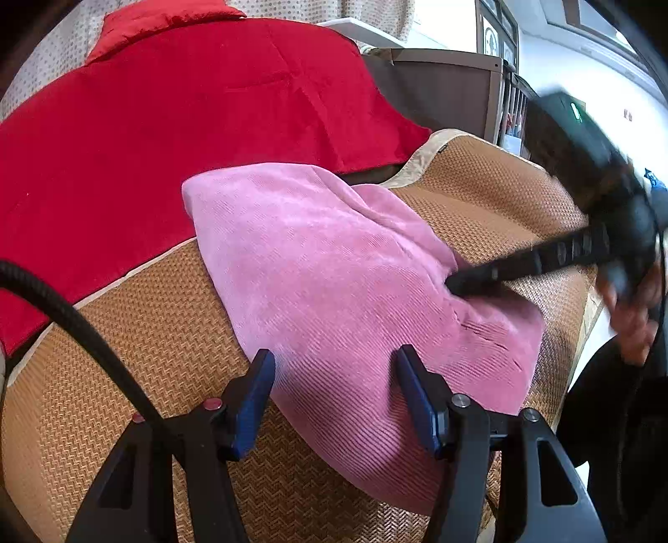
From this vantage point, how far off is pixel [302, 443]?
roughly 5.7in
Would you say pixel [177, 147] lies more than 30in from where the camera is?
no
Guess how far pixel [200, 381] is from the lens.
roughly 6.9in
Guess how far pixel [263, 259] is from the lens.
roughly 5.9in
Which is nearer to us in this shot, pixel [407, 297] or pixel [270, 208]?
pixel [407, 297]
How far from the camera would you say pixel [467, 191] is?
roughly 19.3in
